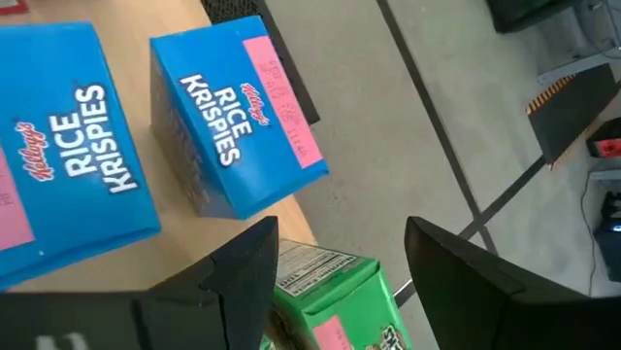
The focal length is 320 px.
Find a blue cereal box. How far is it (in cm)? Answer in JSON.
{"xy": [79, 210], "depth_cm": 9.1}
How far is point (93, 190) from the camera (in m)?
0.093
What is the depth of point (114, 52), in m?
0.205
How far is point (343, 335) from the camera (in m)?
0.126
